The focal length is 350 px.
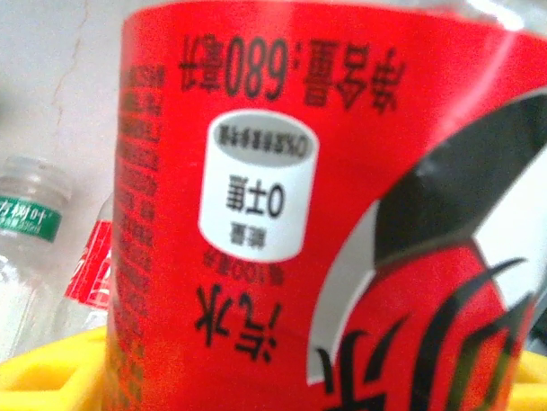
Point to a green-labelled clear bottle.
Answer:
[22, 220]

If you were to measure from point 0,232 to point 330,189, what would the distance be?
214mm

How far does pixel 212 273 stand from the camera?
0.157ft

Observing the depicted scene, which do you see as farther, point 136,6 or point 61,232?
point 136,6

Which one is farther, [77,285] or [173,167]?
[77,285]

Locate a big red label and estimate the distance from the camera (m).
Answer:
(340, 198), 0.045 m

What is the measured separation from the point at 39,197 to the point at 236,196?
0.206 m

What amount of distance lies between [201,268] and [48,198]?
204mm

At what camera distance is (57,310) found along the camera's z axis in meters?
0.227

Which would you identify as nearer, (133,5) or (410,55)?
(410,55)

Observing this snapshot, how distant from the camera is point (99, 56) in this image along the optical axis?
0.940 feet

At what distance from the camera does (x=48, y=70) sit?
0.273m

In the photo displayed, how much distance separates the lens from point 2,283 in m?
0.176

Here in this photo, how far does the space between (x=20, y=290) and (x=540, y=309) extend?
40.5 cm

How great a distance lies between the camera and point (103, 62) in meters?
0.286

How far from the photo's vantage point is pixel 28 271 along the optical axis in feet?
0.611

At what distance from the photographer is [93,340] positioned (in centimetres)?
7.0

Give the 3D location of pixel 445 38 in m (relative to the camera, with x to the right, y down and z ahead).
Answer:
(0.020, -0.019, 0.041)

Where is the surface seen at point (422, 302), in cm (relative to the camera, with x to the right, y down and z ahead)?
(1.9, 1.3, 4.6)
